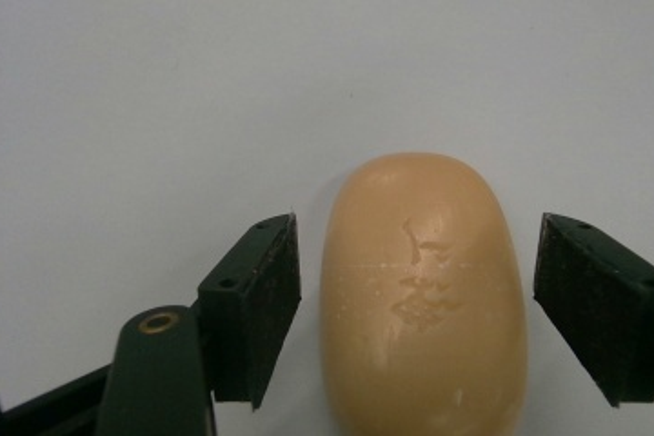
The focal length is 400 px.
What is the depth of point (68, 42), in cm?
18.1
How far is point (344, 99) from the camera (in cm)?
16.5
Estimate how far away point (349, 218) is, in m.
0.102
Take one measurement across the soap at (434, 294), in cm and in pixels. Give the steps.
Actual size: about 4.7 cm
Edges: (320, 294), (520, 294)
Size in pixels = 520 - 320 = 200 px
